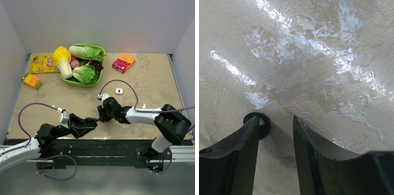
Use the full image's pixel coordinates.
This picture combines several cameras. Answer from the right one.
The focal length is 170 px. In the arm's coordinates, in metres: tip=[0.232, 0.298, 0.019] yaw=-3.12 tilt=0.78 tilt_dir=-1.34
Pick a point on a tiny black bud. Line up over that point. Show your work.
Tiny black bud: pixel (265, 130)
Where the gripper would land: (277, 117)
Error right in the picture ≈ -0.011 m
Error up in the picture ≈ -0.013 m
Picture right, in the arm's axes = (cos(yaw), sin(yaw)) = (cos(-3.12), sin(-3.12)) = (-1.000, -0.022)
Picture up, in the arm's axes = (-sin(yaw), cos(yaw)) = (0.022, -1.000)
Move = error right * picture right + error up * picture up = -0.011 * (-1.000, -0.022) + (-0.013) * (0.022, -1.000) = (0.011, 0.013) m
Goal = tip + move = (0.232, 0.298) + (0.011, 0.013) = (0.243, 0.311) m
Length of the move = sqrt(0.011^2 + 0.013^2) = 0.017 m
Lined up before moving (within 0.02 m)? 0.017 < 0.02, so yes
